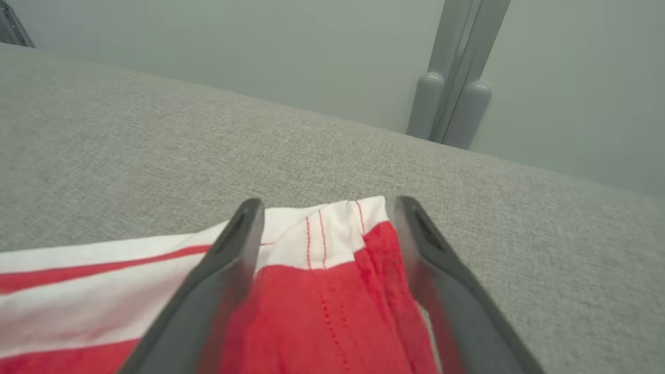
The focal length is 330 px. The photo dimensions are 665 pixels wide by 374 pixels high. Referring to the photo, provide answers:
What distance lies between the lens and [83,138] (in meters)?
0.183

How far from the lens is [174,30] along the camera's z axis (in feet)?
1.924

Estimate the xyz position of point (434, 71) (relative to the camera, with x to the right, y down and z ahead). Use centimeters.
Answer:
(15.3, -17.3, 50.3)

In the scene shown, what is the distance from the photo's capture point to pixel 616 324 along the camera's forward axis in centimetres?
13.3

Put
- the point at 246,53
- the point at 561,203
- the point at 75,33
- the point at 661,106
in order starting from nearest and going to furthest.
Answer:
the point at 561,203
the point at 661,106
the point at 246,53
the point at 75,33

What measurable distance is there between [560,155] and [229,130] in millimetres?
529

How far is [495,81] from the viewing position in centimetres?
48.5

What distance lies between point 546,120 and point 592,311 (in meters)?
0.444

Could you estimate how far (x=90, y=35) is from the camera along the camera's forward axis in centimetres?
65.8

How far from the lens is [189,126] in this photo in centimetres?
20.0

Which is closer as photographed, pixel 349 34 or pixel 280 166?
pixel 280 166

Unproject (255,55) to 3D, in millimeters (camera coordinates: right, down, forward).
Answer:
(-135, -230, 572)

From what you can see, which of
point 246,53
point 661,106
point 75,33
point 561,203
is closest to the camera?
point 561,203

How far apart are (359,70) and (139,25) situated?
1.411 ft

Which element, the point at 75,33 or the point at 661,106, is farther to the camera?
the point at 75,33

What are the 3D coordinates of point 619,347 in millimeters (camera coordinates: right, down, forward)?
(108, 61, 128)

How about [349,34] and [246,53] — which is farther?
[246,53]

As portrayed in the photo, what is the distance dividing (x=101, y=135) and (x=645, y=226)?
0.976 feet

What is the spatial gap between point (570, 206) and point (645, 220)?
40 millimetres

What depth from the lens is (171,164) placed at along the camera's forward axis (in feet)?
0.573

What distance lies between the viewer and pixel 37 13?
0.655 metres

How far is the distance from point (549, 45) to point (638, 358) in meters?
0.424

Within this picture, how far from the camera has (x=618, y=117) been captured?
461 millimetres
